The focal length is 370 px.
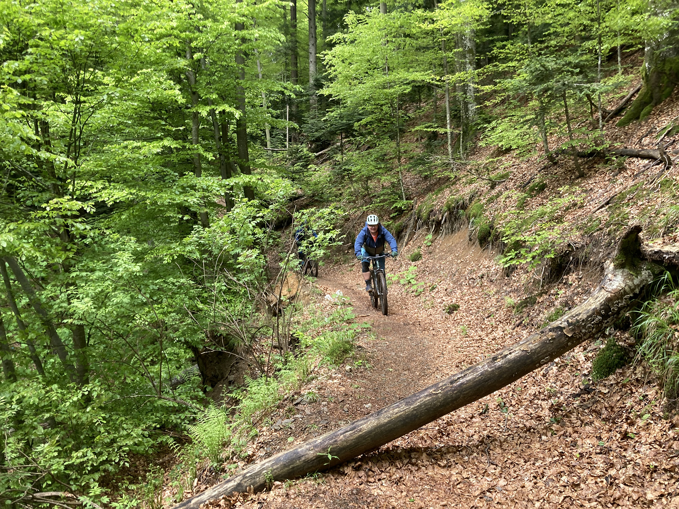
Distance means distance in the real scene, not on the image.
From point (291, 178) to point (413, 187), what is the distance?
5840mm

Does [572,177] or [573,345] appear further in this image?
[572,177]

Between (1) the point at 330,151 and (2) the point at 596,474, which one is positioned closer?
(2) the point at 596,474

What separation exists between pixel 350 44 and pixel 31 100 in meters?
13.1

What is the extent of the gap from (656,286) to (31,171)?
421 inches

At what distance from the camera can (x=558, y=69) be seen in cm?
730

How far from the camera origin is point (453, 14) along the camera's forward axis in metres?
11.4

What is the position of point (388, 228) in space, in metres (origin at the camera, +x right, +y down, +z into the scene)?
(2.14, -1.14, 16.20)

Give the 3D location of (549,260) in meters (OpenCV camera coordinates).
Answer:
(3.81, 0.11, 6.68)

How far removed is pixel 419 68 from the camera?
1396cm

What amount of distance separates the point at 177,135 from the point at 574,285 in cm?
1194

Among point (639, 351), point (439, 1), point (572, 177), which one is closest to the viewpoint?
point (639, 351)

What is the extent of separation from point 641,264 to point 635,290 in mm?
342

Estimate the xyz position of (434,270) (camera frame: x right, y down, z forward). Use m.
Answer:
(2.96, 0.51, 11.48)

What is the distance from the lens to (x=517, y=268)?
8023mm

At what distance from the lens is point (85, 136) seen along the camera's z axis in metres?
8.29

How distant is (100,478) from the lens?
283 inches

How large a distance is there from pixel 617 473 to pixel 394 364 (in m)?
3.55

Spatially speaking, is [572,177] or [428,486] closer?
[428,486]

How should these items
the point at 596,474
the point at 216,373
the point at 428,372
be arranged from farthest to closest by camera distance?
the point at 216,373
the point at 428,372
the point at 596,474

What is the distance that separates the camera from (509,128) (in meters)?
10.0

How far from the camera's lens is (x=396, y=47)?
13.9 m

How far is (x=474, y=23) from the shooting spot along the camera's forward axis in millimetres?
12062
